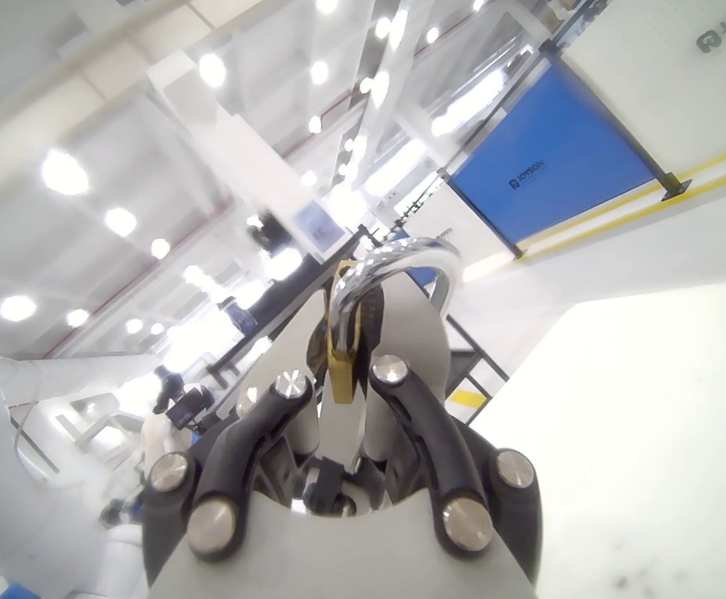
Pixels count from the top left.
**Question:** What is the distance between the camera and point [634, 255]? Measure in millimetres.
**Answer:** Approximately 1848 millimetres

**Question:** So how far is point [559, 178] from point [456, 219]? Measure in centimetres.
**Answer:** Approximately 124 centimetres

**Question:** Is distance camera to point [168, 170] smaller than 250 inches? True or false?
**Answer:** True

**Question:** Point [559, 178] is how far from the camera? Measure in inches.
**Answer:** Approximately 98 inches

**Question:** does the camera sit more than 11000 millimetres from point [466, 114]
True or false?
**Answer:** False

